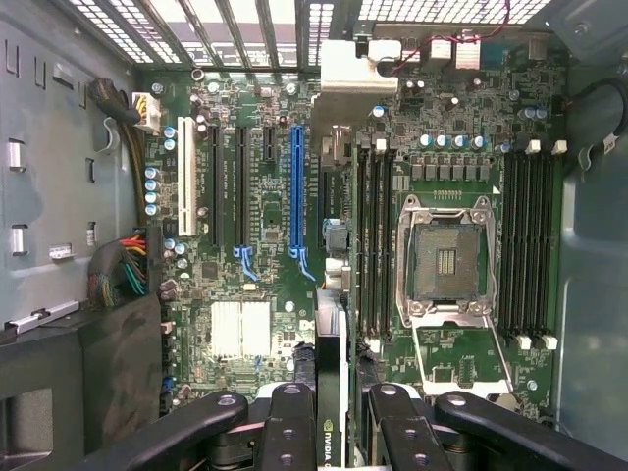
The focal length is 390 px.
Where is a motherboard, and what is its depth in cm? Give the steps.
Position in the image: (267, 223)
Opposite edges: (150, 220), (558, 232)
Size in pixels = √((558 - 150)² + (232 - 220)²) = 408 px
Physical size ≈ 31.5 cm
Distance from the camera = focal length × physical size / size in pixels = 390 × 31.5 / 408 = 30.1 cm
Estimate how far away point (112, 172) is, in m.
0.259
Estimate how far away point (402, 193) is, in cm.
29.5
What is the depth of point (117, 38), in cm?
23.4
